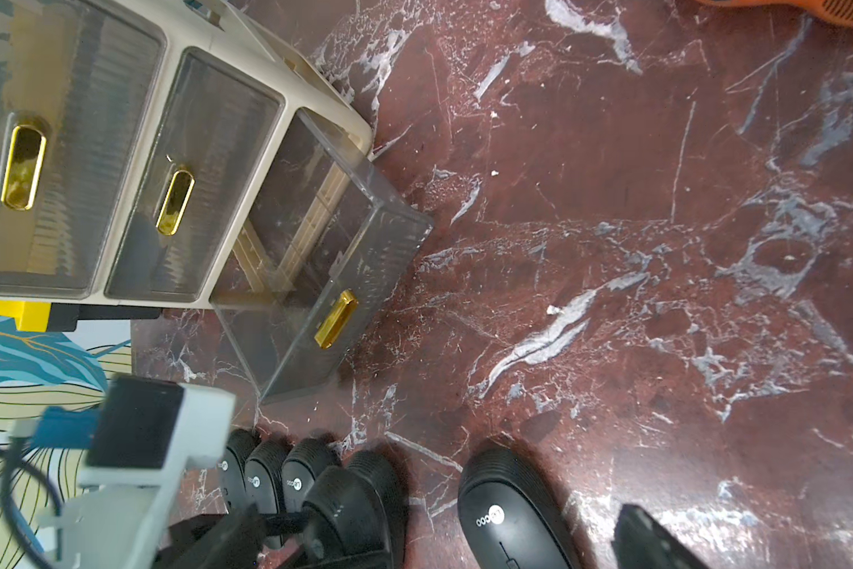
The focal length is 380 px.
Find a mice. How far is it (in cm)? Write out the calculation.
Location: (510, 516)
Endpoints: (479, 564), (564, 521)
Apparent span = √((564 - 479)² + (564 - 521)²) = 95 px
Actual span ≈ 5.8 cm
Distance = focal length · actual span / apparent span = 380 · 5.8 / 95 = 23.2 cm
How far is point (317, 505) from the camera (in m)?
0.207
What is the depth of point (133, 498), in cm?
14.6
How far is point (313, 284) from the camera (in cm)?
38.5
